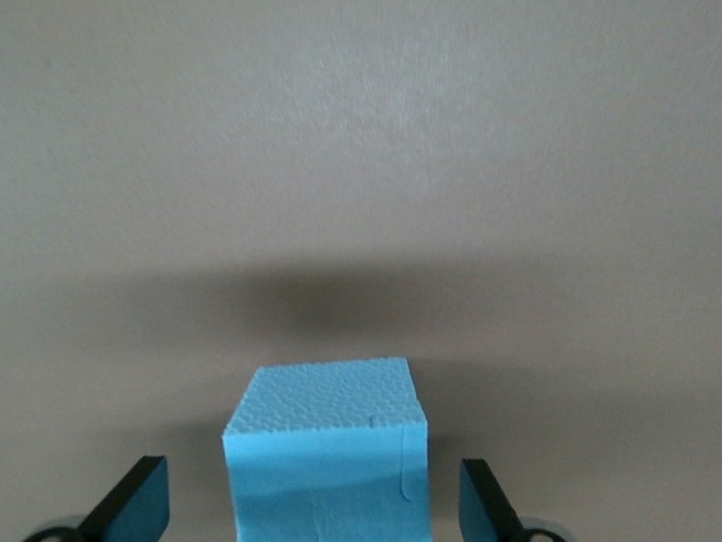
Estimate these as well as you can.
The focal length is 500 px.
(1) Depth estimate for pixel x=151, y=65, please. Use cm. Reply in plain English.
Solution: Seen from the camera, pixel x=151, y=65 lies at a depth of 17.2 centimetres.
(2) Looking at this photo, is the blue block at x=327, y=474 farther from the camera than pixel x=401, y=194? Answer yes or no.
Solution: no
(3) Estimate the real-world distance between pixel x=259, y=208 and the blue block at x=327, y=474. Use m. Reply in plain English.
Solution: Going straight from pixel x=259, y=208 to the blue block at x=327, y=474 covers 0.096 metres.
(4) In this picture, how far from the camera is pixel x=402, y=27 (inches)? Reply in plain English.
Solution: In camera coordinates, pixel x=402, y=27 has a depth of 6.8 inches.
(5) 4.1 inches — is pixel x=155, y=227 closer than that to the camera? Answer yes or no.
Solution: no
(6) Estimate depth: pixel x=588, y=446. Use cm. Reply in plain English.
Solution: Pixel x=588, y=446 is at a depth of 20.2 centimetres.
